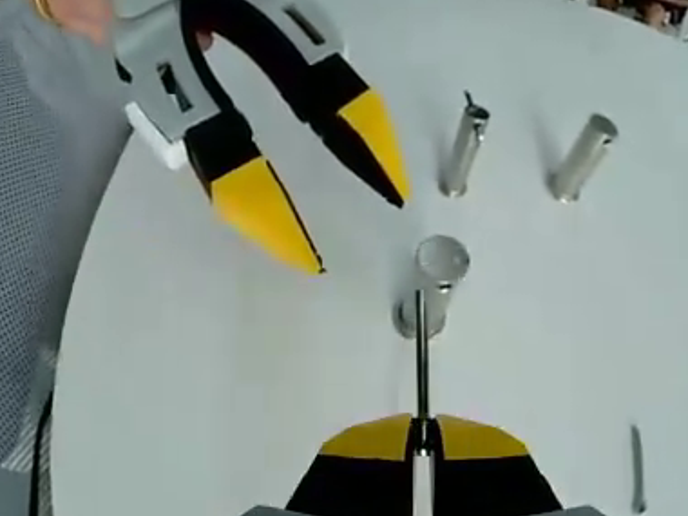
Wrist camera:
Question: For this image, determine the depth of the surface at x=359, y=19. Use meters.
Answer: 0.338

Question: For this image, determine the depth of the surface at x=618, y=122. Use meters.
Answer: 0.267

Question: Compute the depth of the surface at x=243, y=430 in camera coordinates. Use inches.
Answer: 6.4

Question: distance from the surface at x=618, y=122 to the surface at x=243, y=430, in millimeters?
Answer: 373

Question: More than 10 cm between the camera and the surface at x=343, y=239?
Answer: yes

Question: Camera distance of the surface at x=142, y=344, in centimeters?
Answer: 18.2

